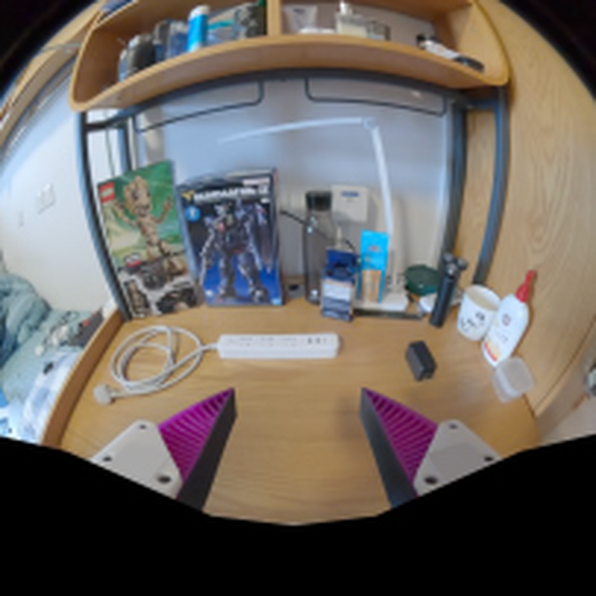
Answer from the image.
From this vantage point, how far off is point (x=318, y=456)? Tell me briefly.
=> 0.310 m.
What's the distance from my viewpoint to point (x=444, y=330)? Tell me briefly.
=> I'd say 0.499 m.
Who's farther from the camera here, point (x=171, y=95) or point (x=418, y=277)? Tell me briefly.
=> It would be point (x=418, y=277).
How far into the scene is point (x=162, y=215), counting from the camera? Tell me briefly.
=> Around 0.482 m.
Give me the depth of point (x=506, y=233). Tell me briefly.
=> Looks like 0.388 m.
